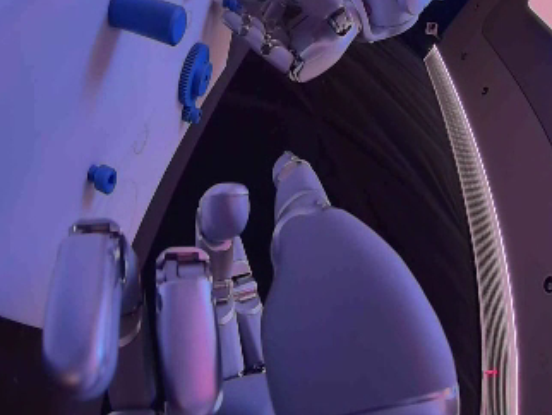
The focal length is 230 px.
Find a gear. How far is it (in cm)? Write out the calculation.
Pixel: (192, 79)
Endpoints: (186, 120), (202, 43)
Apparent span = √((202 - 186)² + (120 - 43)²) = 79 px
True span ≈ 7.6 cm
Depth = focal length × true span / apparent span = 230 × 7.6 / 79 = 22.1 cm
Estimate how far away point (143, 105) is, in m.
0.154
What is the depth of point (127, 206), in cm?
18.7
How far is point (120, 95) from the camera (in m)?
0.118
